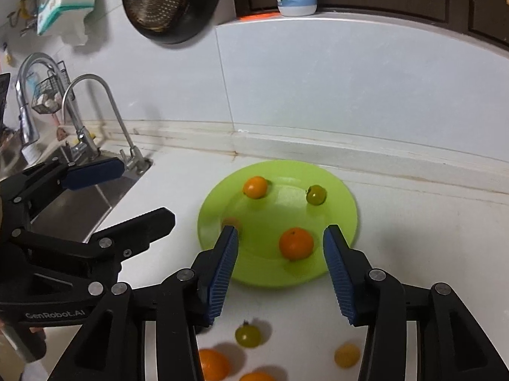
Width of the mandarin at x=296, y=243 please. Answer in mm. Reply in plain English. A gripper closing on the mandarin at x=296, y=243 needs an opening of about 40 mm.
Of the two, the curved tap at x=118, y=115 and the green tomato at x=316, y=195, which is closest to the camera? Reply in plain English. Between the curved tap at x=118, y=115 and the green tomato at x=316, y=195, the one more in the foreground is the green tomato.
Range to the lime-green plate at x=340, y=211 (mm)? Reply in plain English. The lime-green plate at x=340, y=211 lies at roughly 304 mm from the camera.
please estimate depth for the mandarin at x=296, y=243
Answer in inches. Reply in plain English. The distance from the camera to the mandarin at x=296, y=243 is 9.8 in.
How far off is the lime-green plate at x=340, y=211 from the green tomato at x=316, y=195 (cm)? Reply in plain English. The distance of the green tomato at x=316, y=195 from the lime-green plate at x=340, y=211 is about 4.0 cm.
